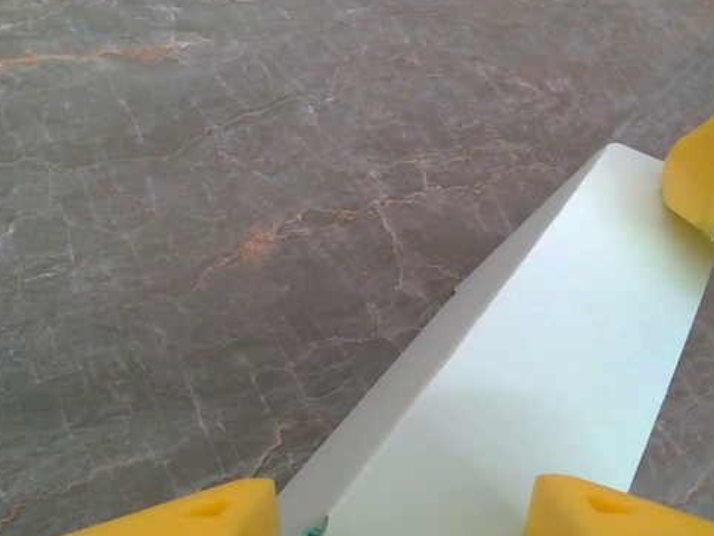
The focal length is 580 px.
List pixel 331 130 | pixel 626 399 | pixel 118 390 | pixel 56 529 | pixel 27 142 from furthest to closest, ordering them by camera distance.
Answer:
pixel 331 130 > pixel 27 142 > pixel 118 390 > pixel 56 529 > pixel 626 399

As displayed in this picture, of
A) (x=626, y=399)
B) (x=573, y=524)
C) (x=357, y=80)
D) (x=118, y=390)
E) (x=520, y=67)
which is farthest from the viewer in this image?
(x=520, y=67)

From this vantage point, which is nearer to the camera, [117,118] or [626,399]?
[626,399]

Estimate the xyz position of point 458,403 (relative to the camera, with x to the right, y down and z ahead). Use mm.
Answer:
(19, 25, 105)

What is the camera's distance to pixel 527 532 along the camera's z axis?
96mm

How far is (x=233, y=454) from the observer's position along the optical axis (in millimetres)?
182

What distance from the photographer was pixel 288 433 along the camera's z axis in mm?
191

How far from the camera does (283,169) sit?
24.2 centimetres

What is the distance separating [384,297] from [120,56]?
14.1 centimetres

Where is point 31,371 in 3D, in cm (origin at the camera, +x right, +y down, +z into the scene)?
(-9.4, 3.0, 17.3)

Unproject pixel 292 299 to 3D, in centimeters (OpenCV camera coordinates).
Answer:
(-2.3, 1.2, 21.5)

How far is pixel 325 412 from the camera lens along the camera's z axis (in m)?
0.199

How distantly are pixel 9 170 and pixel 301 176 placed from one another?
4.02 inches

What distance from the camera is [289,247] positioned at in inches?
8.88

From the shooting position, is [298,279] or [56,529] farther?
[298,279]

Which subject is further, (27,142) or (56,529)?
(27,142)

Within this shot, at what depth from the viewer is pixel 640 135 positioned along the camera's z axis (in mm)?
362

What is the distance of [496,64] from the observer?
33.6 cm

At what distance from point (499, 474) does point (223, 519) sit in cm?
4.8

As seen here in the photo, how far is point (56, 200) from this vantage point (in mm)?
200

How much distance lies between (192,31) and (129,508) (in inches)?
7.63

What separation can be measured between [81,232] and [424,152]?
15.3 cm

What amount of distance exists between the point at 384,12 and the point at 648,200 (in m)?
0.215
